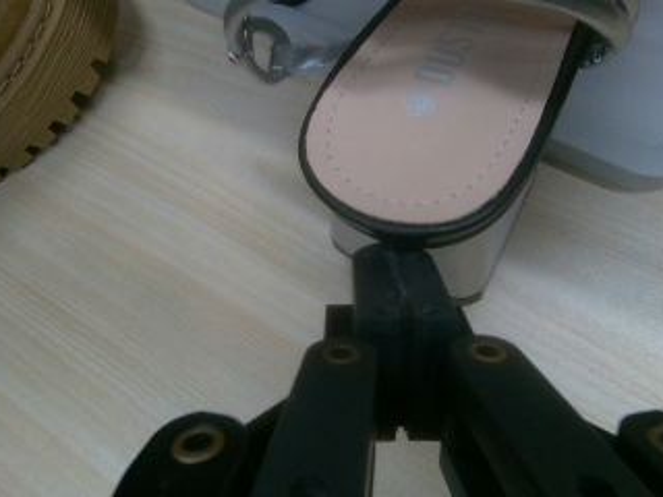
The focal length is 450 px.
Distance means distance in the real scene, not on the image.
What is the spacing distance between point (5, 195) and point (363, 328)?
0.20m

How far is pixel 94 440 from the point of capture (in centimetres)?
17.2

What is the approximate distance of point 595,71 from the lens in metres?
0.14

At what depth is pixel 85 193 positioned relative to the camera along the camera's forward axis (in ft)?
0.63

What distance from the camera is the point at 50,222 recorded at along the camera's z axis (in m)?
0.19

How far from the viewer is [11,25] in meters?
0.17

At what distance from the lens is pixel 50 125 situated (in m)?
0.20

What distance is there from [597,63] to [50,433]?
235 mm

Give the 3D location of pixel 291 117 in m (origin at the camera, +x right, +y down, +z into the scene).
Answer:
(-0.016, -0.052, 0.177)

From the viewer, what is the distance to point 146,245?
181mm

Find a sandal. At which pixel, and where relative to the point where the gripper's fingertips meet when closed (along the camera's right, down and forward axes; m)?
(438,114), offset (0.011, -0.036, -0.012)

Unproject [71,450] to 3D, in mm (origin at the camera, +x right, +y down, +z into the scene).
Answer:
(-98, 77, 173)

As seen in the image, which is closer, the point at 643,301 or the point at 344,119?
the point at 344,119

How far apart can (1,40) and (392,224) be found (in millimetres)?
175

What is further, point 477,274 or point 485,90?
point 477,274

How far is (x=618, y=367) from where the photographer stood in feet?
0.45

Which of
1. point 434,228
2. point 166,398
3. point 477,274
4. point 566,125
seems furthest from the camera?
point 166,398

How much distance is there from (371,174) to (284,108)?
0.10m
